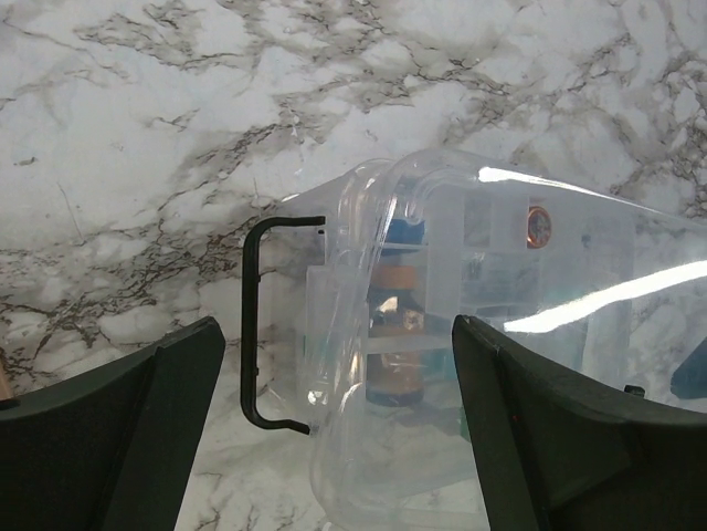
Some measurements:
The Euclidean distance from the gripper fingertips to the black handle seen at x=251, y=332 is 16.2 cm.
